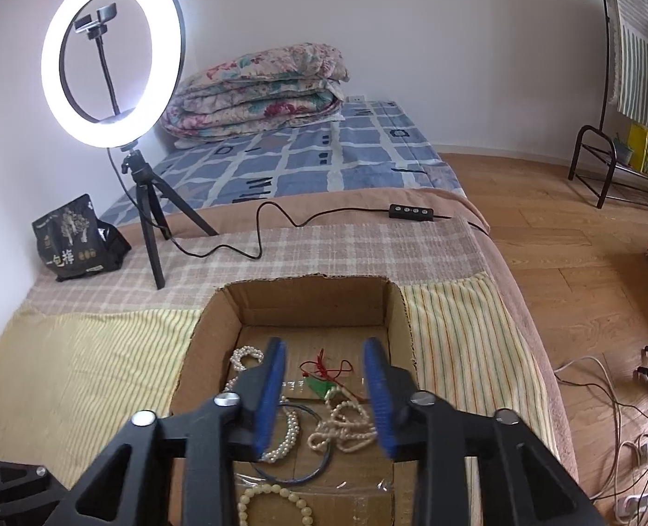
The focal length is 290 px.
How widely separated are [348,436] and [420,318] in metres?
0.137

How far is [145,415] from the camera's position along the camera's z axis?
0.063 meters

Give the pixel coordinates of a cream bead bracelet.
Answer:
[274, 517]

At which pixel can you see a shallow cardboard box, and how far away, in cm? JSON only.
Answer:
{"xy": [394, 306], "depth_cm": 23.7}

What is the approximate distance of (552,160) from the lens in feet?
4.334

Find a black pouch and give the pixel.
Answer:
(74, 247)

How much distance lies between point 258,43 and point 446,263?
4.708 ft

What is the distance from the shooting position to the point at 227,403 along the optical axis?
72 mm

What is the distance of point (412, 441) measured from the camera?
62mm

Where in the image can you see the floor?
(586, 288)

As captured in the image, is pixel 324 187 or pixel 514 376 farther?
pixel 324 187

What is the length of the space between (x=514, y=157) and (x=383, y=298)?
1.723 metres

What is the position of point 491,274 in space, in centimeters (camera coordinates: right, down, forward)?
(20.7, 1.3, 31.0)

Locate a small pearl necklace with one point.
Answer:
(343, 422)

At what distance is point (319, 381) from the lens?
23.1cm

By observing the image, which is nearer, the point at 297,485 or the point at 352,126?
the point at 297,485

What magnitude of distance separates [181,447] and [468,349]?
0.254 meters

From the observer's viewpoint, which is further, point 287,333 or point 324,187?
point 324,187

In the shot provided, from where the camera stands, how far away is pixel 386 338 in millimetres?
259

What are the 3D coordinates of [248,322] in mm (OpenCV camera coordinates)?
(-80, 63, 290)

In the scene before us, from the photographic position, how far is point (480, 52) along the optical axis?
1012 mm

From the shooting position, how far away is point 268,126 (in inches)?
38.74

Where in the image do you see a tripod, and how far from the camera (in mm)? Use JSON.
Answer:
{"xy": [142, 173], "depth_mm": 333}
